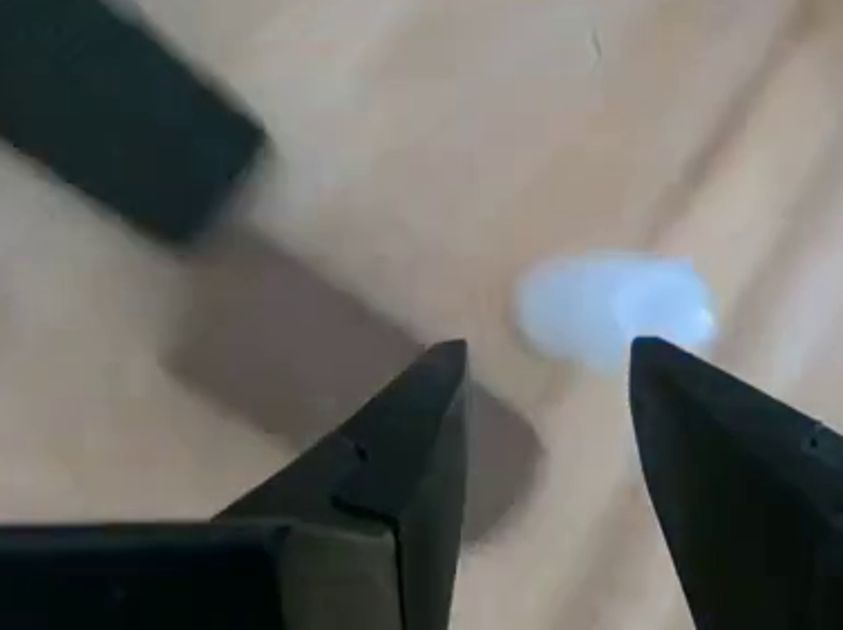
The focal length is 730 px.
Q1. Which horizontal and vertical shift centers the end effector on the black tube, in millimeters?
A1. Left: 122mm / up: 39mm.

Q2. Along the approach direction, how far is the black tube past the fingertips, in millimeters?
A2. 77mm.

